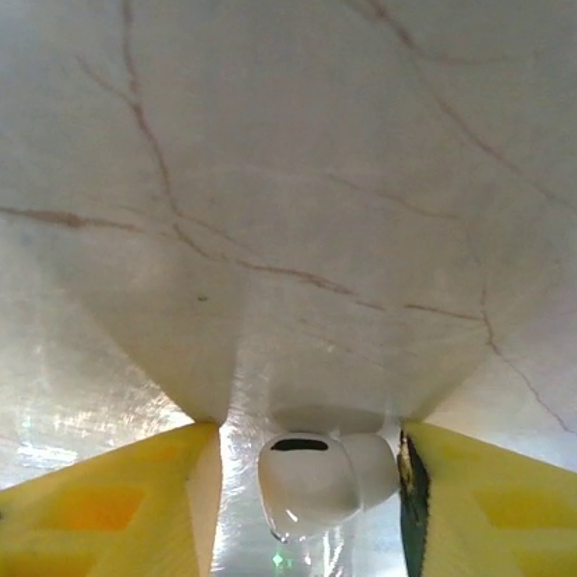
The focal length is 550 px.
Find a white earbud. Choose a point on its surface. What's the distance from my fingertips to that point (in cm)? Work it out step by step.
Where the fingertips would meet: at (307, 451), depth: about 9.3 cm
White earbud: at (319, 480), depth: about 8.0 cm
Ahead = object depth - fingertip depth = 8.0 - 9.3 = -1.3 cm
Right of the fingertips: about 0.2 cm
Down from the fingertips: about -0.1 cm
Straight-line distance = sqrt(ahead^2 + right^2 + down^2) = sqrt((-1.3)^2 + 0.2^2 + (-0.1)^2) = 1.3 cm
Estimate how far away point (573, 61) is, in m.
0.035
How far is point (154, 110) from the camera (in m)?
0.038
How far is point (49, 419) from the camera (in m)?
0.087
